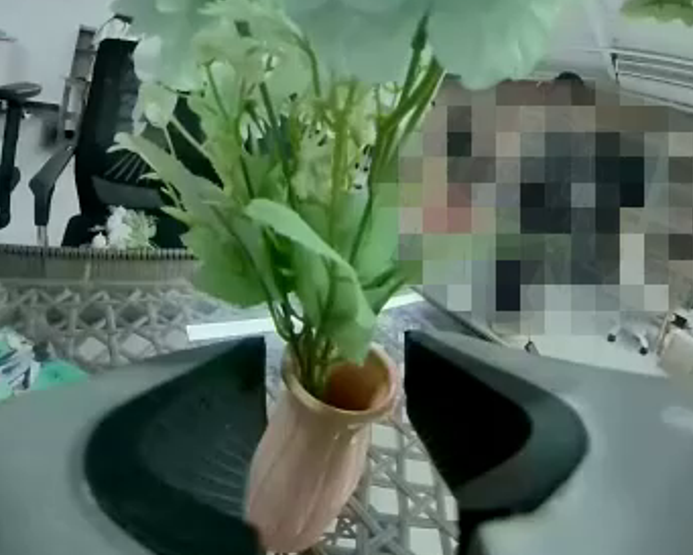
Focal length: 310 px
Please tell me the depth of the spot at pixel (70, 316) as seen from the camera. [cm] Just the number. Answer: 24.4
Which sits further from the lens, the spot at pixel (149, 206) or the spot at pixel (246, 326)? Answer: spot at pixel (149, 206)
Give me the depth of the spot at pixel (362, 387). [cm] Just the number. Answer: 13.0
